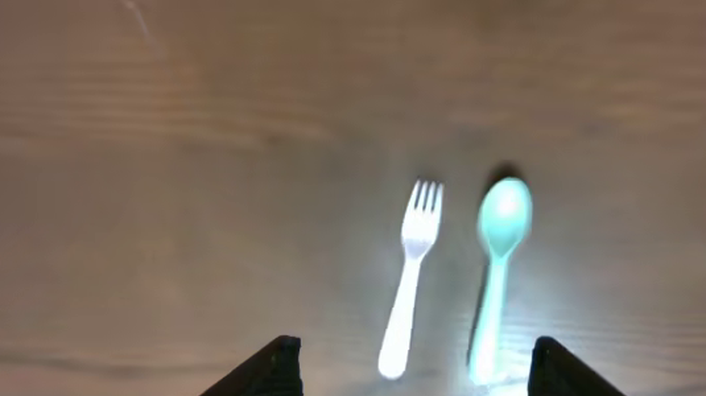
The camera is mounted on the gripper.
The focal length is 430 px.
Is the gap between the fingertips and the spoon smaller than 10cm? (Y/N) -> N
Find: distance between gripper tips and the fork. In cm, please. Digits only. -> 21.8
